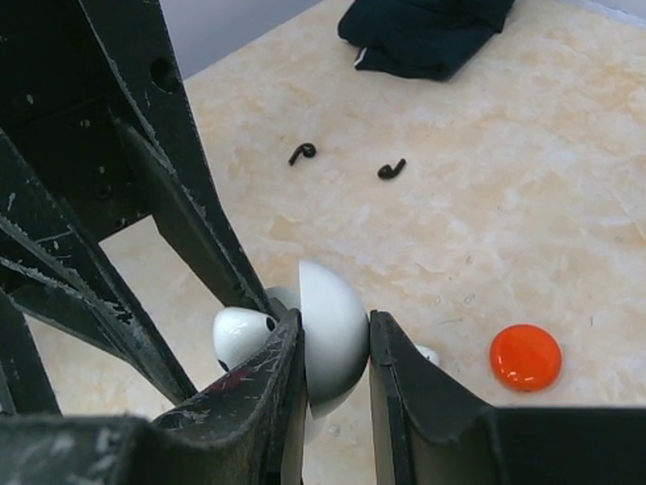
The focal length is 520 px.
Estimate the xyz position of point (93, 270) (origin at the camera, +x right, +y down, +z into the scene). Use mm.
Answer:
(-56, 7, 129)

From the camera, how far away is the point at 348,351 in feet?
0.43

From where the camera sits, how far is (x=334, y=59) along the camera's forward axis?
657mm

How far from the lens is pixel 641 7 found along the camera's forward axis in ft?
1.82

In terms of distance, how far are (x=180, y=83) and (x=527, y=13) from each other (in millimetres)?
612

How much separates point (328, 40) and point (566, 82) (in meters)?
0.31

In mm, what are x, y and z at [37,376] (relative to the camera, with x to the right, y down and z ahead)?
(-253, 119, 469)

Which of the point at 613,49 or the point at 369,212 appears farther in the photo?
the point at 613,49

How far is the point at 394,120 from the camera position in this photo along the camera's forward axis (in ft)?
1.83

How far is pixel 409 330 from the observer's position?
40.2cm

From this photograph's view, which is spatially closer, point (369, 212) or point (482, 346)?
point (482, 346)

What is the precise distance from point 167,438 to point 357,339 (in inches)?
3.79

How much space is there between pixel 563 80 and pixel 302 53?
328 millimetres

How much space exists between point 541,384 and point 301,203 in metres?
0.28

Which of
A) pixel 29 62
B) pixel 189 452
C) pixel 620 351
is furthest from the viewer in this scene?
pixel 620 351

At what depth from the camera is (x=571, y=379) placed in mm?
347

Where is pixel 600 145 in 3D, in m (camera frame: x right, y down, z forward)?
(0.263, -0.092, 0.469)

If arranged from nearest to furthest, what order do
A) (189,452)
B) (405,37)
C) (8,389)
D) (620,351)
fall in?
(189,452)
(620,351)
(8,389)
(405,37)

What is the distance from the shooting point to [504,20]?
2.049 feet

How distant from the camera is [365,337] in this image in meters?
0.14

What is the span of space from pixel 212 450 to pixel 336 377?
8.3 centimetres

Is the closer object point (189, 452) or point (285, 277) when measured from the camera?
point (189, 452)

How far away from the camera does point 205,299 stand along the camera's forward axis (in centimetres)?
46.9
